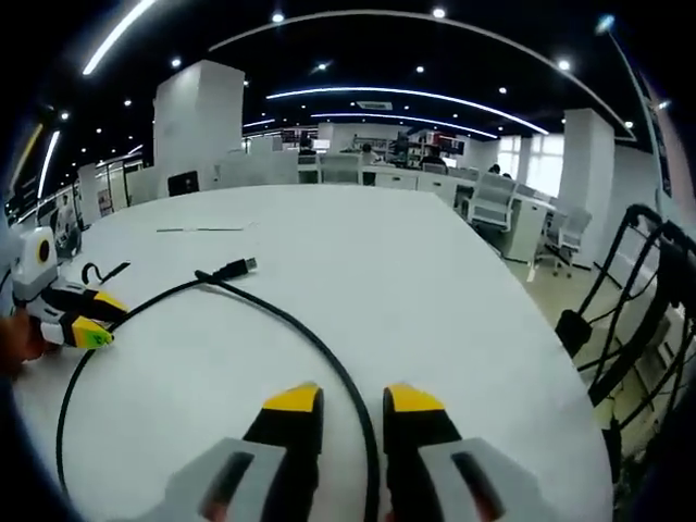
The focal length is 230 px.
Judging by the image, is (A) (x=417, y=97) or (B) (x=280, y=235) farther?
(A) (x=417, y=97)

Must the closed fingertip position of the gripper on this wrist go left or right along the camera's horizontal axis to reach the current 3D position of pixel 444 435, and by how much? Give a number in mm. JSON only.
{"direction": "right", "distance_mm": 23}

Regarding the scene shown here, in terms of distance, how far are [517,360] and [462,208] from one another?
7.706ft

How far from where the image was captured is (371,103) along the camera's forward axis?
4.566m

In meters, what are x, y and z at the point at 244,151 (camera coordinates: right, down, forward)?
(-1.279, -1.508, 2.240)

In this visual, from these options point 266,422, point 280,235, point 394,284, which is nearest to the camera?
point 266,422

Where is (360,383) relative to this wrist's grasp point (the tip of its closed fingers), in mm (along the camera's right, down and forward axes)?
(-5, 13, 9)

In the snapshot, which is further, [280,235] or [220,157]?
[220,157]

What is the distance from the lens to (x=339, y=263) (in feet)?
0.912

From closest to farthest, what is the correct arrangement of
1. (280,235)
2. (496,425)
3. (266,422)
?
1. (266,422)
2. (496,425)
3. (280,235)

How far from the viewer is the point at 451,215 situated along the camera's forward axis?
0.540 meters

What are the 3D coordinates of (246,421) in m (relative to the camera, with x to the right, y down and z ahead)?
(-0.061, 0.085, 0.105)

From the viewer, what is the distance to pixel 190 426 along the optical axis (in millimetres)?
91

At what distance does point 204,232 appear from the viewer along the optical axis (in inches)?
14.93

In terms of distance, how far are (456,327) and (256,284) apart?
203 millimetres

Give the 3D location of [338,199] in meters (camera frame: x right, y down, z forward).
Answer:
(-0.033, -0.214, 0.607)

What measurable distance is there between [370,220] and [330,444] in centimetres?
40.3

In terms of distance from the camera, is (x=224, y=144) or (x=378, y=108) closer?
(x=224, y=144)

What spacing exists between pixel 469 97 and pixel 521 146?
2.086 meters

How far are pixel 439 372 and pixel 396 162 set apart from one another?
5581 millimetres

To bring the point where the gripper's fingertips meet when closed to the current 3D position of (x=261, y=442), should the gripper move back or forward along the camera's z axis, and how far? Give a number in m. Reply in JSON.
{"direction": "back", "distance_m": 0.067}

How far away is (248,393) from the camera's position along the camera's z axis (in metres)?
0.122

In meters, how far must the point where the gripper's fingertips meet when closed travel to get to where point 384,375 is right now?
0.021

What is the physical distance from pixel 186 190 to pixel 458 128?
6.449m

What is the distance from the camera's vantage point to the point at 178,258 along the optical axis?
282 millimetres

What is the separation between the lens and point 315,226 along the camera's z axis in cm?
39.7

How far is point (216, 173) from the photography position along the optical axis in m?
2.290
